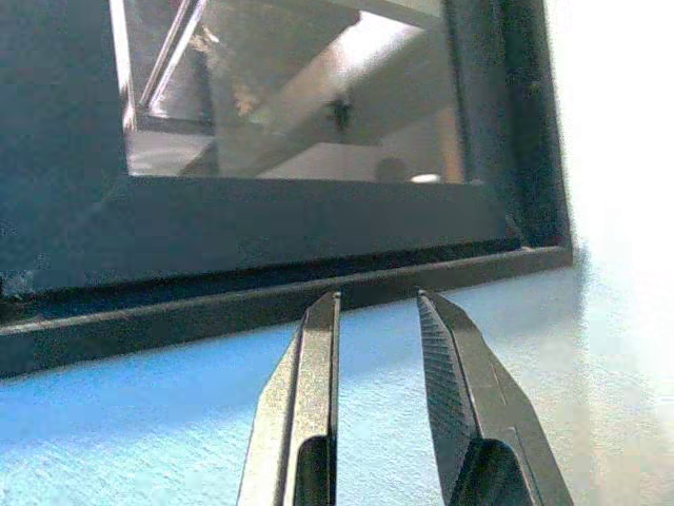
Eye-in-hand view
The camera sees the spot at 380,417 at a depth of 33.3 centimetres.
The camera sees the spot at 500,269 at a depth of 44.0 centimetres.
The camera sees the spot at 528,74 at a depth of 50.7 centimetres.
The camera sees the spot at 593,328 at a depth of 50.6 centimetres.
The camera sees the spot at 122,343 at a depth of 24.0 centimetres.
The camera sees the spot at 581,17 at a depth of 51.3 centimetres.
